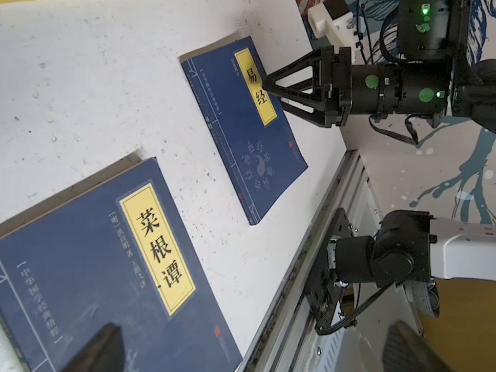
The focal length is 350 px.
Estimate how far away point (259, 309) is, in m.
0.375
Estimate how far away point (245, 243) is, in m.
0.378
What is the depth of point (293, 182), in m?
0.468
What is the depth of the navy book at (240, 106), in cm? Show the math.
Real size ≈ 18.3 cm
Edges: (216, 49), (279, 196)
Apparent size = √((279 - 216)² + (196 - 49)²) = 160 px
Distance from the camera = focal length × real size / apparent size = 350 × 18.3 / 160 = 40.0 cm
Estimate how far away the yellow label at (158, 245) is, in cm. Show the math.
Real size ≈ 9.1 cm
Edges: (135, 192), (183, 303)
Apparent size = √((183 - 135)² + (303 - 192)²) = 121 px
Distance from the camera = focal length × real size / apparent size = 350 × 9.1 / 121 = 26.3 cm
